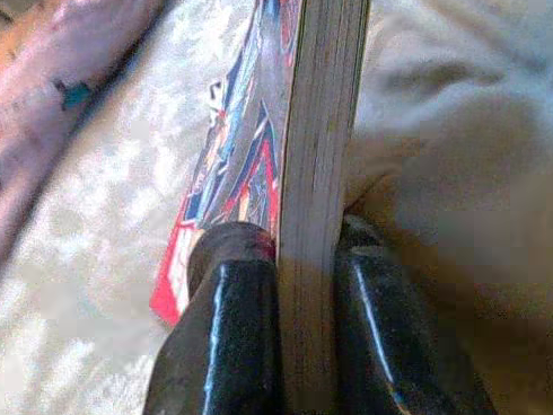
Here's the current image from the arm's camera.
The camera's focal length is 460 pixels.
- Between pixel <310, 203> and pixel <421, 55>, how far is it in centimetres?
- 13 cm
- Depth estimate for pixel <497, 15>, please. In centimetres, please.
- 17 cm
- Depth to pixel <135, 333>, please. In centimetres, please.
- 26 cm
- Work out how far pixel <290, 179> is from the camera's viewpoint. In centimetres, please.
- 8 cm
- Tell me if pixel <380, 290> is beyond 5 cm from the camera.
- yes
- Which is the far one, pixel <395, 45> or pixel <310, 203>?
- pixel <395, 45>
